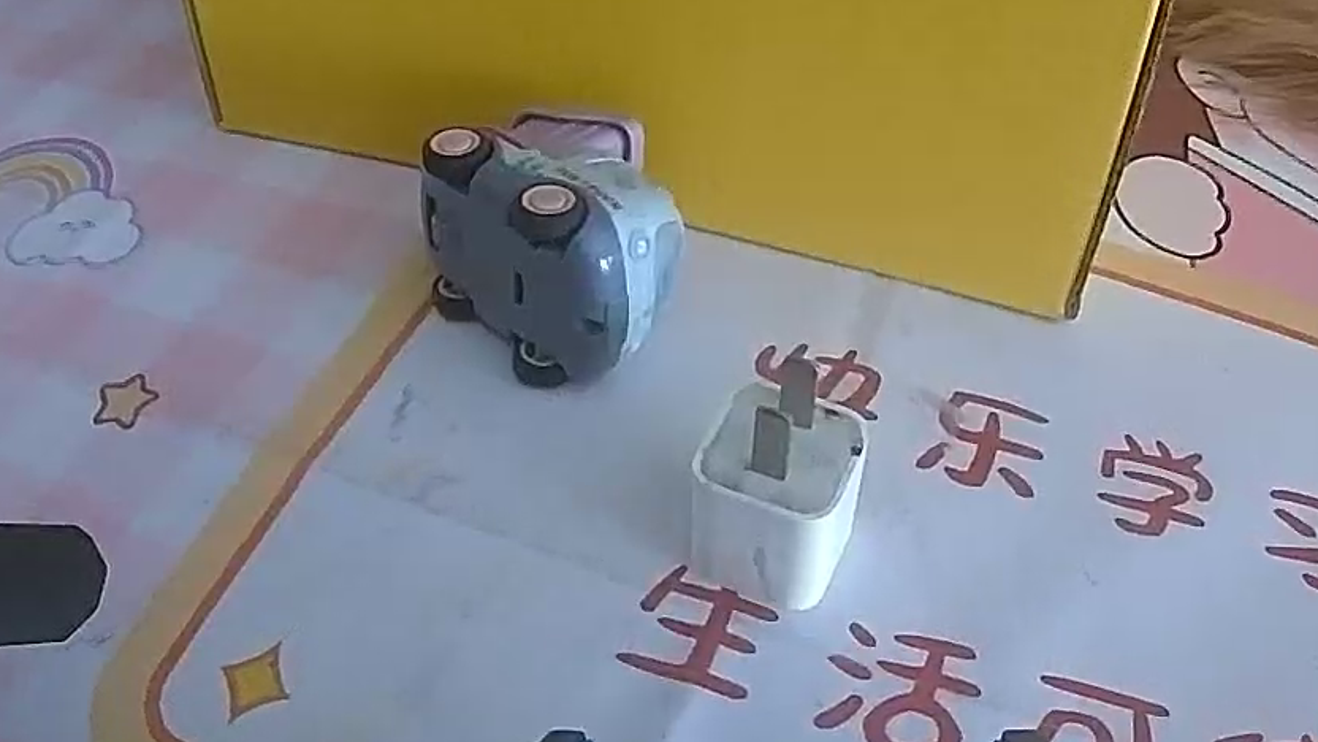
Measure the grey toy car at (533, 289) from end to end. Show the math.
Actual span ≈ 4.6 cm
Opposite edges: (515, 373), (562, 156)
Span in pixels = √((562 - 515)² + (373 - 156)²) = 222 px
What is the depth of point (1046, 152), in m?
0.231
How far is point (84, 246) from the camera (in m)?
0.264
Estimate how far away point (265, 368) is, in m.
0.241
